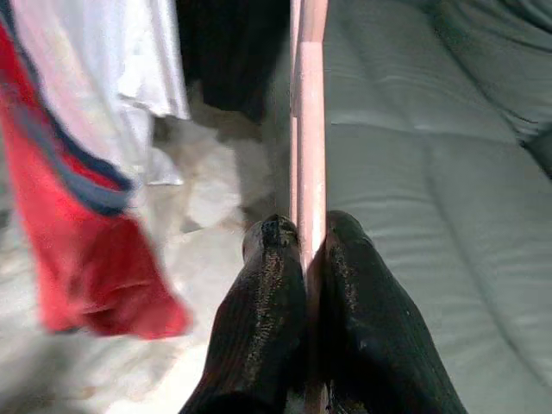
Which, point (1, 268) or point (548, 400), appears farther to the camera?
point (1, 268)

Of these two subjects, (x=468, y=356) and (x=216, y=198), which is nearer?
(x=468, y=356)

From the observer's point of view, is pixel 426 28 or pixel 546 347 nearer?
pixel 546 347

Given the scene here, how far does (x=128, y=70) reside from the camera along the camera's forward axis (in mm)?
655

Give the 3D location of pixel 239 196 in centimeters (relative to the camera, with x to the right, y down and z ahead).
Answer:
(-10.3, -1.8, 99.8)

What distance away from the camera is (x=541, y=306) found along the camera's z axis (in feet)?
1.56

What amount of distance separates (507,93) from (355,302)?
3.085 feet

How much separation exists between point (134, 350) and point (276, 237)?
0.76 meters

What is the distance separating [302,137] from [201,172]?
960 millimetres

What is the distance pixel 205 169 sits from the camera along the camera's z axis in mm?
1031

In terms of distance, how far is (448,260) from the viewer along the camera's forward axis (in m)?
0.49

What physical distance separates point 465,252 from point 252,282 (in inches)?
20.98

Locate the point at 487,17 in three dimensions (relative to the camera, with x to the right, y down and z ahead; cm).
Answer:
(49.8, -43.2, 81.1)

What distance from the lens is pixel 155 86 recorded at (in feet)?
2.22

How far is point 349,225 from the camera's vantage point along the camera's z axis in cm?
8.3

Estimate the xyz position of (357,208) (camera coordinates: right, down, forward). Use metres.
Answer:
(0.119, 0.008, 0.501)

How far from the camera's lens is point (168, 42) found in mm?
608

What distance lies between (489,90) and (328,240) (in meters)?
0.92

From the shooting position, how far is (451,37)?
2.811ft

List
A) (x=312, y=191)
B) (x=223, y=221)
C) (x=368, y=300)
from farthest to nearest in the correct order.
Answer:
(x=223, y=221)
(x=312, y=191)
(x=368, y=300)

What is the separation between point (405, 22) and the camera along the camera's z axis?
2.879 ft

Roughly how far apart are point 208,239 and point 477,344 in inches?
25.31

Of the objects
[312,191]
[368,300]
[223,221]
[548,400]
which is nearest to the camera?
[368,300]
